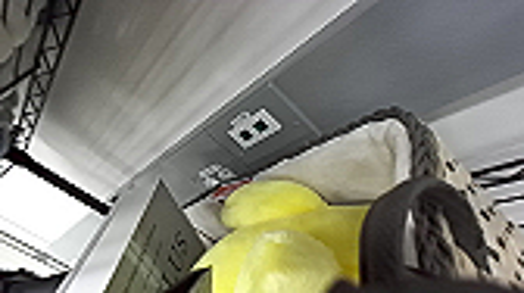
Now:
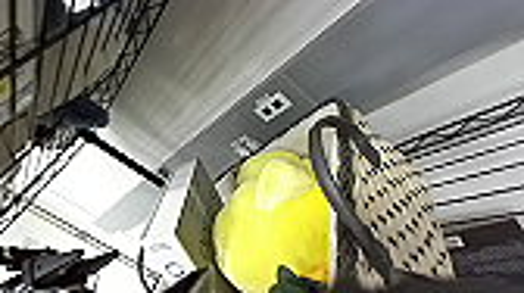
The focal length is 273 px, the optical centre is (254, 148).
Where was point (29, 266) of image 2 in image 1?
out of view
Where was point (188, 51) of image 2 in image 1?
[138, 48]
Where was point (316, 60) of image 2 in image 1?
[320, 65]
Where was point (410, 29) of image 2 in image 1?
[474, 18]
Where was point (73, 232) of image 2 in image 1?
[32, 253]
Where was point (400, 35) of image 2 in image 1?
[457, 29]
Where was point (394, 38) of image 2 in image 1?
[446, 33]
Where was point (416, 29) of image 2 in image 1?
[484, 19]
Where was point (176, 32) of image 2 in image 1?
[119, 20]
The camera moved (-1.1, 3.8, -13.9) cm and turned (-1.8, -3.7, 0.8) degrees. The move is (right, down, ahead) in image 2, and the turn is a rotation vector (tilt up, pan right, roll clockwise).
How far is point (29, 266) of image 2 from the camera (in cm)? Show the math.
In image 1: out of view, so can't triangulate
Estimated depth: about 41.0 cm
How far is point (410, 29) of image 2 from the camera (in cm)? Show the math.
In image 1: (474, 18)
Lens distortion: small
With the camera's turn undone = (474, 18) rotated by (1.8, 3.7, -0.8) degrees = (507, -4)
Parallax in x = 507 - 410 = 97 px
Pixels from centre = 507 - 254 = 253 px
Depth = (focal length * move right - pixels from centre * move ahead) / parallax = (273 * (-1.1) - 253 * (-13.9)) / 97 = (-300.3 - (-3516.7)) / 97 = 3216.4 / 97 = 33.2 cm
